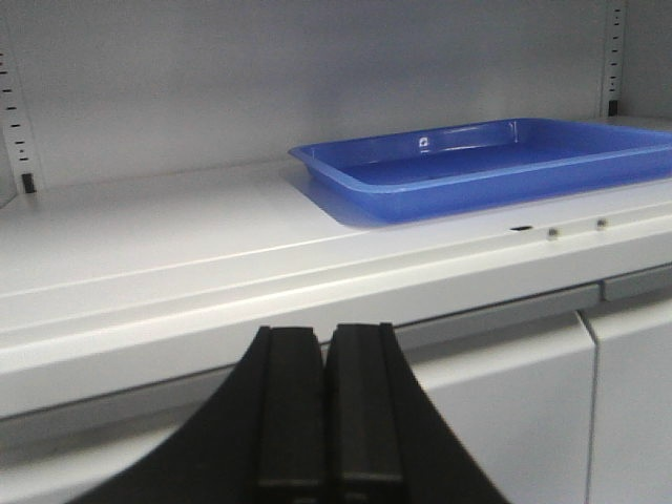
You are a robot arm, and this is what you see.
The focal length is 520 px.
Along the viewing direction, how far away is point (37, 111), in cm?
61.9
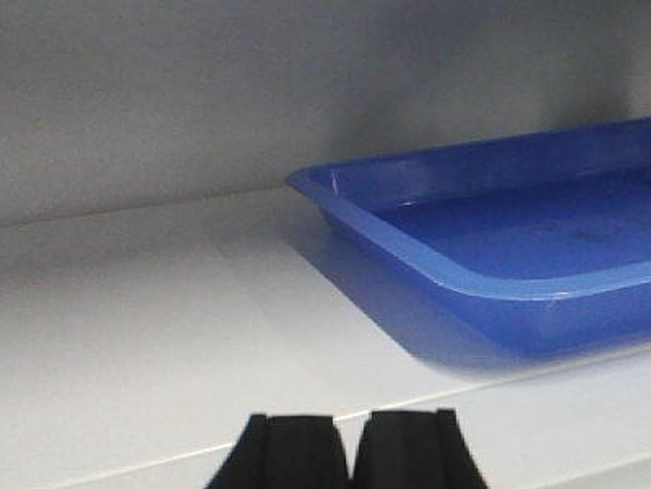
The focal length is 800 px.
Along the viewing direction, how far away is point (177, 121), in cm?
56.5
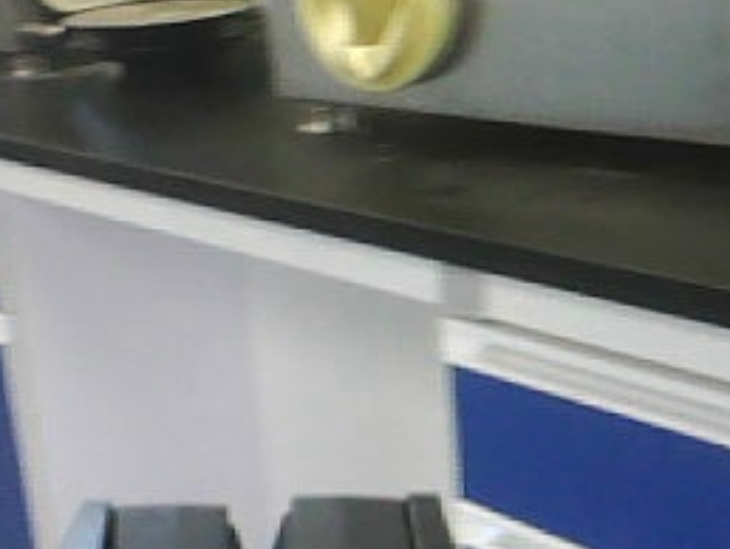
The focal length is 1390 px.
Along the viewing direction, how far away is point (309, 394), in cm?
161.2
